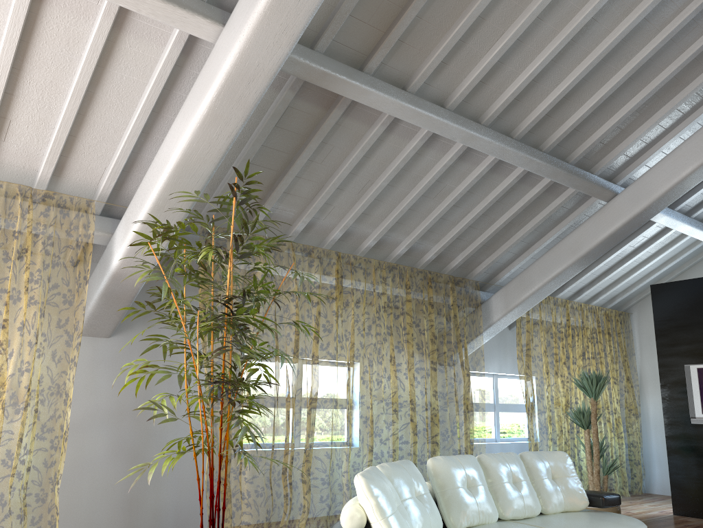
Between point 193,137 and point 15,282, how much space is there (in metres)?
7.48

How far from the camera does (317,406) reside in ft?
33.6

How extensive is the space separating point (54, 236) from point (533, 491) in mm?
8967

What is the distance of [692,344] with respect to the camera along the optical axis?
6884mm

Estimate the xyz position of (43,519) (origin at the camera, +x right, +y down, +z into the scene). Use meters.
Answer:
(-4.66, 3.86, 9.22)

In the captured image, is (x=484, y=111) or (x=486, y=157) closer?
(x=484, y=111)

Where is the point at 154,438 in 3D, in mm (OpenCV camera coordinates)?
(-1742, 1541, 5391)

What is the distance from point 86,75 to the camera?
3.81m

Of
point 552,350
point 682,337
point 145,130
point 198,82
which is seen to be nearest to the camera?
point 198,82

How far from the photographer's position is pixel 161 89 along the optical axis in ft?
13.2

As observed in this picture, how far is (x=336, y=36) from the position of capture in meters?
4.13

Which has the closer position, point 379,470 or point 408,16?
point 379,470

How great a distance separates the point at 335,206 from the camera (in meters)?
5.58

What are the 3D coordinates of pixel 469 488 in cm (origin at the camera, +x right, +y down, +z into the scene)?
(73, 140, 380)

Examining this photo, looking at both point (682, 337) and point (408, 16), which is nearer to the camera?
point (408, 16)

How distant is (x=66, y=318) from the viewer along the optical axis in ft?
33.7

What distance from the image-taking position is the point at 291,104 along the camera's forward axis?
4.50 meters

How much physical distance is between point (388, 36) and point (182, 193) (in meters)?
1.77

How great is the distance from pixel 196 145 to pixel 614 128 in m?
3.89

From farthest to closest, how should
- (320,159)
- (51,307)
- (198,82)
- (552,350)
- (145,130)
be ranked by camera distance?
(552,350) > (51,307) > (320,159) > (145,130) > (198,82)

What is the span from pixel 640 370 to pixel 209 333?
7308mm

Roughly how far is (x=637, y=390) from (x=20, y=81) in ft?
50.8

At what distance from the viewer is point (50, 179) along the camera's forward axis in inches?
173
